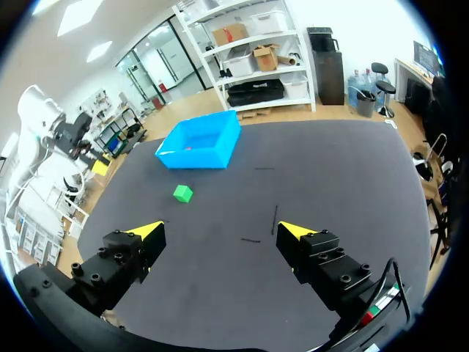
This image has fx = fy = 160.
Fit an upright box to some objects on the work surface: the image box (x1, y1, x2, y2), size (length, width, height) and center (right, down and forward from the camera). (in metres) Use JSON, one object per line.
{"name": "green cube", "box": [173, 185, 193, 203], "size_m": [0.034, 0.031, 0.027], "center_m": [-0.121, 0.047, 0.360]}

